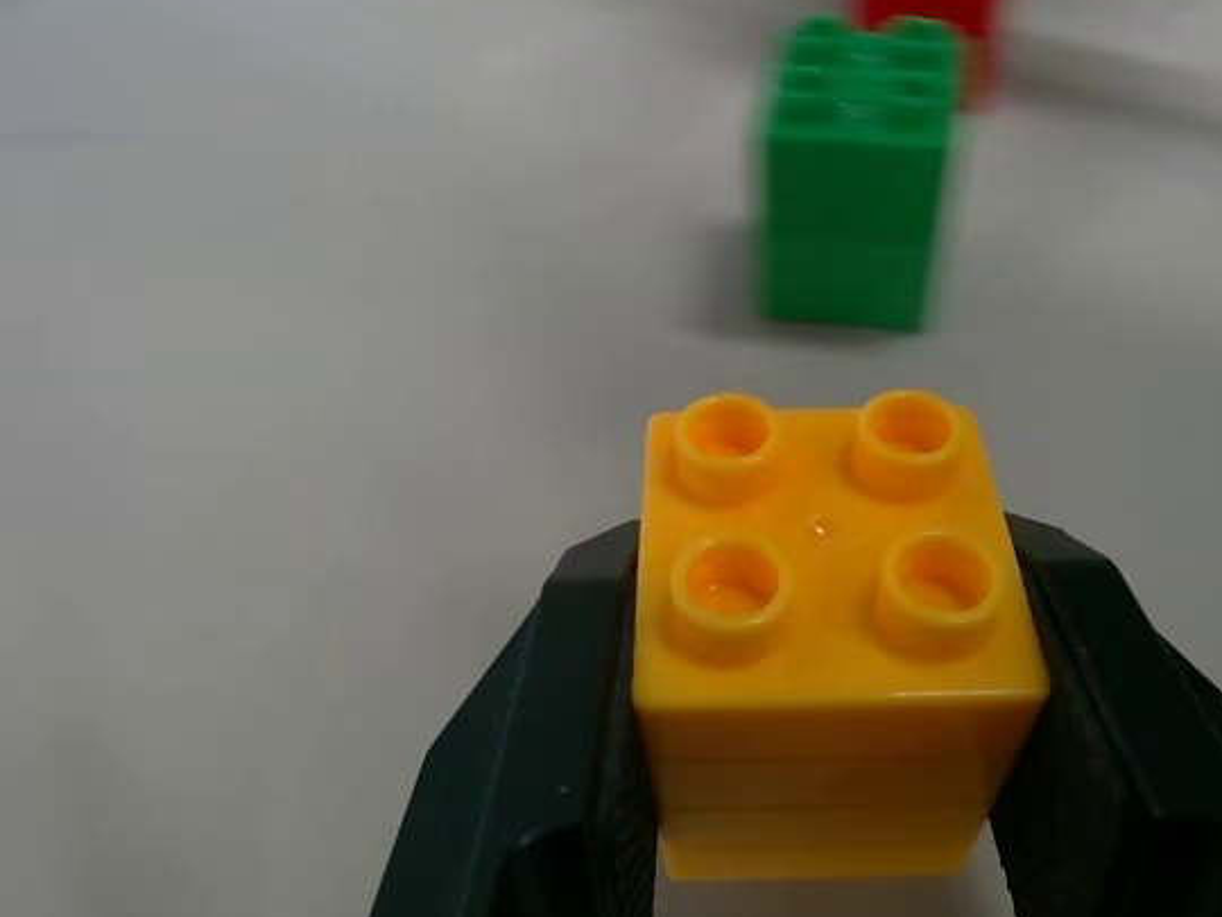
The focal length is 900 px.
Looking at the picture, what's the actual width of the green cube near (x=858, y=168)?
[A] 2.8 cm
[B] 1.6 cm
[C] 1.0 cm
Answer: [A]
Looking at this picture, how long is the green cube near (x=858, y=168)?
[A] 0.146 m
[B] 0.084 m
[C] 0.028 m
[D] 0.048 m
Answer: [D]
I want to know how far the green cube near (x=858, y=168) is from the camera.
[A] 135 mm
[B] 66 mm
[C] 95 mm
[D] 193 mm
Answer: [A]
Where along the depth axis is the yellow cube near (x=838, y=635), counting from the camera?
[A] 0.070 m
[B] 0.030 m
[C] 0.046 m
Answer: [A]
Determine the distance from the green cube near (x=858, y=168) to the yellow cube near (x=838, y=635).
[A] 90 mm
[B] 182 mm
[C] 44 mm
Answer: [A]
